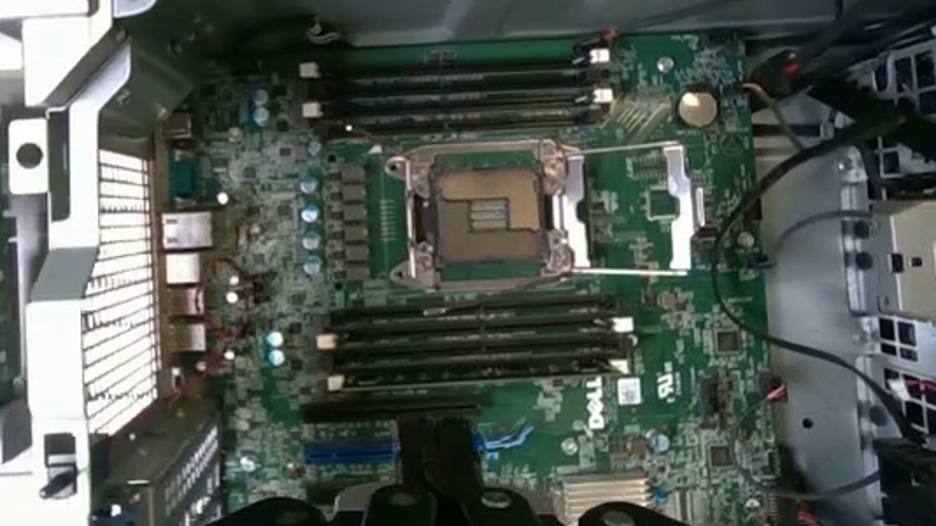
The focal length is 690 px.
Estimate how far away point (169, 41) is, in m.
0.263
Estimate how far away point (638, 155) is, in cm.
36.1
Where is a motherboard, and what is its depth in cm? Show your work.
Location: (463, 230)
Endpoints: (162, 309), (712, 295)
Apparent size = sqrt((712 - 162)^2 + (309 - 295)^2) = 550 px
Physical size ≈ 27.9 cm
Distance = focal length * physical size / apparent size = 690 * 27.9 / 550 = 35.0 cm
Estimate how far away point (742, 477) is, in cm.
35.1
